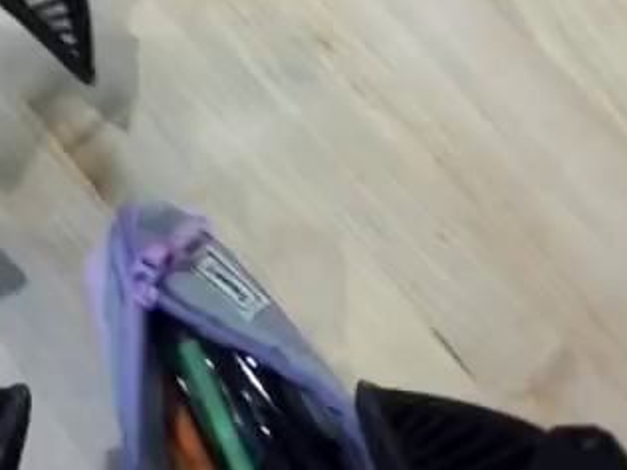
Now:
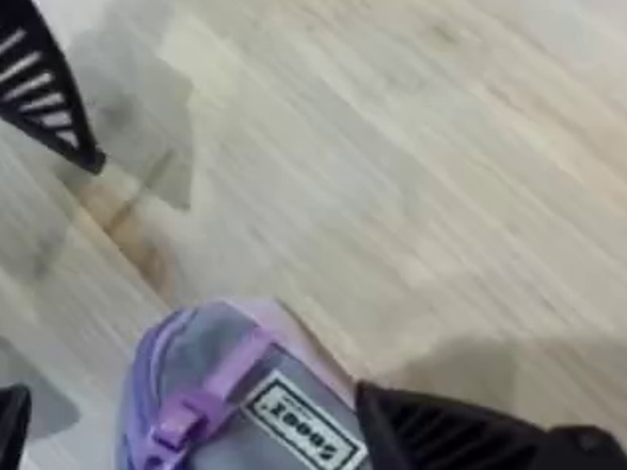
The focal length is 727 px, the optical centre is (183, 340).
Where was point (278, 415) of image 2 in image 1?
[210, 272]
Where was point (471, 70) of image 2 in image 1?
[341, 70]
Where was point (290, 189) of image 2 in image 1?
[212, 134]
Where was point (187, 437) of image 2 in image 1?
[155, 264]
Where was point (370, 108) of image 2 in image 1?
[272, 85]
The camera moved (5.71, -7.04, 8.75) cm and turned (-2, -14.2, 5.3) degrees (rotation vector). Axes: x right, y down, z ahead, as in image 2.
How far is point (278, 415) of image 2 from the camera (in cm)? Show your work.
Same point in image 1: (210, 272)
Lens distortion: small
Corrected for the turn = (210, 272) rotated by (2, 14.2, -5.3) degrees = (388, 232)
Shift in y = 232 - 415 = -183 px
Pixels from centre = 232 - 340 = -108 px
Depth = (focal length × move down - pixels from centre × move ahead) / shift = (727 × (-7.04) - (-108) × 8.75) / (-183) = (-5118.08 - (-945)) / (-183) = -4173.08 / (-183) = 22.8 cm
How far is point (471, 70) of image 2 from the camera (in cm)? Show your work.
Same point in image 1: (341, 70)
Lens distortion: small
Corrected for the turn = (341, 70) rotated by (2, 14.2, -5.3) degrees = (518, -8)
Shift in y = -8 - 70 = -78 px
Pixels from centre = -8 - 340 = -348 px
Depth = (focal length × move down - pixels from centre × move ahead) / shift = (727 × (-7.04) - (-348) × 8.75) / (-78) = (-5118.08 - (-3045)) / (-78) = -2073.08 / (-78) = 26.6 cm
